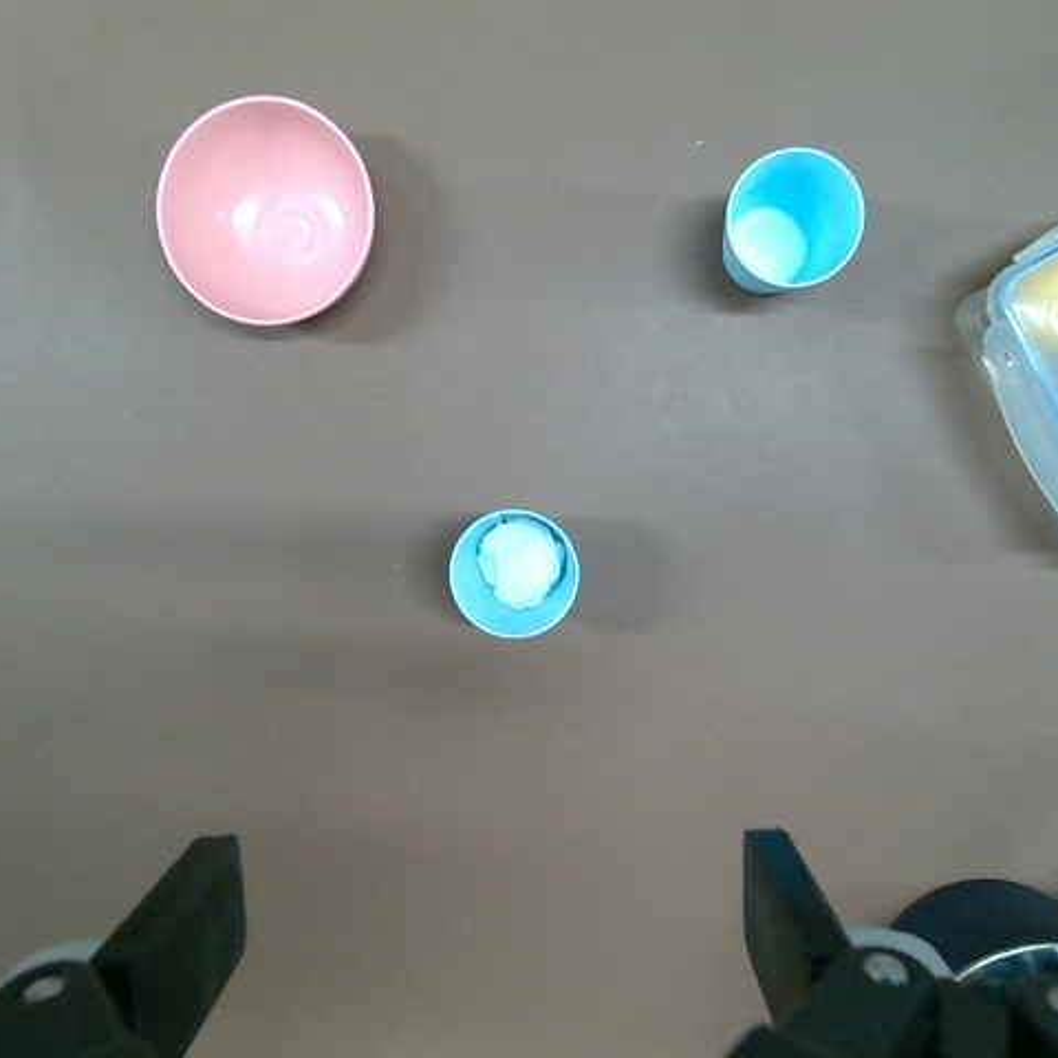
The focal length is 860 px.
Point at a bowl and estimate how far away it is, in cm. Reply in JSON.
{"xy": [265, 199], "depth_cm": 55.1}
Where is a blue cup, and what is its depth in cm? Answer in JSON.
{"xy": [794, 221], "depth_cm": 54.3}
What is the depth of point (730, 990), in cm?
61.0
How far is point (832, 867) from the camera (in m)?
0.596
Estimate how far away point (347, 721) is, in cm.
59.9
